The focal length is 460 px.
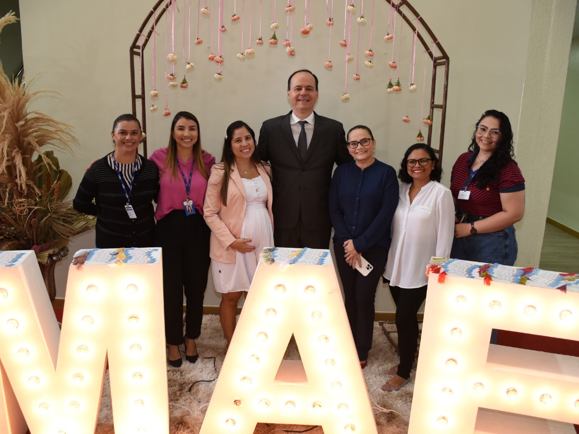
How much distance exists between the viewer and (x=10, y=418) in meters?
2.08

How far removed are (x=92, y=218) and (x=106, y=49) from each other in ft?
4.18

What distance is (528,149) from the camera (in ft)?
11.4

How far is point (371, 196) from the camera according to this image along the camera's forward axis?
8.81ft

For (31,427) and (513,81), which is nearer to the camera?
(31,427)

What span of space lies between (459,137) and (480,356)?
83.5 inches

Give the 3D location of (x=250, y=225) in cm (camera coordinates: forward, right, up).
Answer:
(282, -24, -5)

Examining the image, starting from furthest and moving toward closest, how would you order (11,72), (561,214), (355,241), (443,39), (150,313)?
1. (561,214)
2. (11,72)
3. (443,39)
4. (355,241)
5. (150,313)

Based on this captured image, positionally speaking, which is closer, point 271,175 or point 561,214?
point 271,175

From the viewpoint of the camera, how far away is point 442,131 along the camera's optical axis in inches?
114

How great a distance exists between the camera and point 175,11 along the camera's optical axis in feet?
10.9

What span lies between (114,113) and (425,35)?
2375 millimetres

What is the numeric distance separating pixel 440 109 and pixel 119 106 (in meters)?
2.41

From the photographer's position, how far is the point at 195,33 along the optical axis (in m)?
3.39

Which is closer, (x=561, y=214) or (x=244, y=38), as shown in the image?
(x=244, y=38)

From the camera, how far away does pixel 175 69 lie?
3.43 m

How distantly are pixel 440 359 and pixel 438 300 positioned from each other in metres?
0.25

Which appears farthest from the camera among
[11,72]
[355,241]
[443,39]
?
[11,72]

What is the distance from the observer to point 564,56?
3.31m

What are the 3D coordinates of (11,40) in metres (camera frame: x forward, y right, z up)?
(4.77, -2.86, 1.82)

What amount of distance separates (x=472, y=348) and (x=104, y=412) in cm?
193

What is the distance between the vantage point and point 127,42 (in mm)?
3390

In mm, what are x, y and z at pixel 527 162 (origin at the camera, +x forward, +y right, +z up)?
(3491, 1816, 416)
